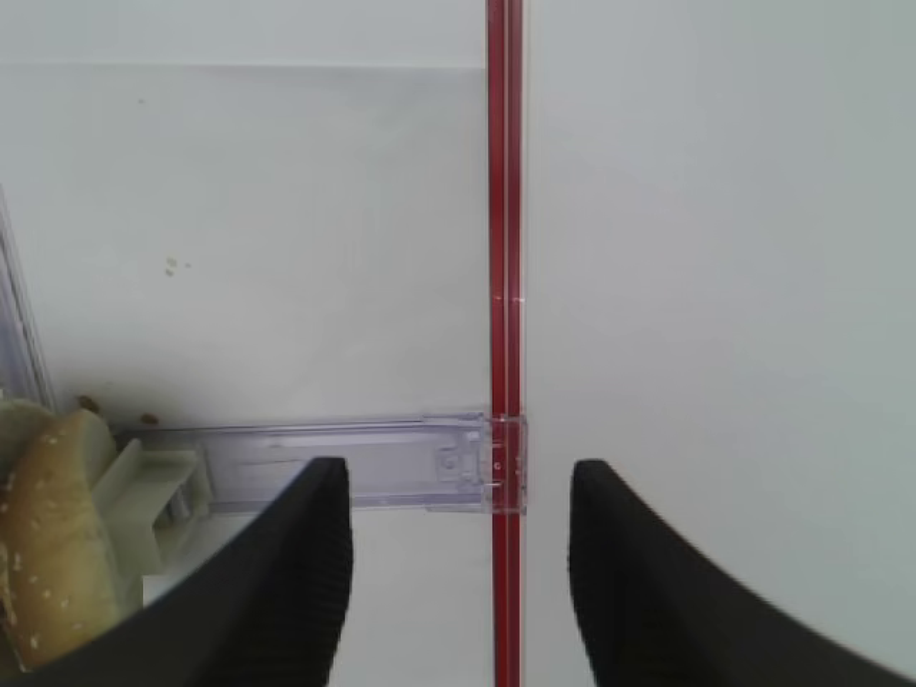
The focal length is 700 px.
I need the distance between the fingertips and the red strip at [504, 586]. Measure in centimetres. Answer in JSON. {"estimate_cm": 3.8}
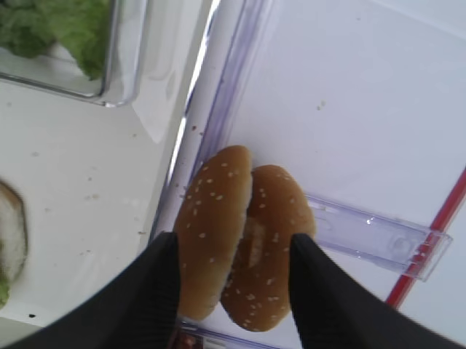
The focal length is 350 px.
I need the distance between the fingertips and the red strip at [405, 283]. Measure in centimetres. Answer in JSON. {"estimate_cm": 19.7}
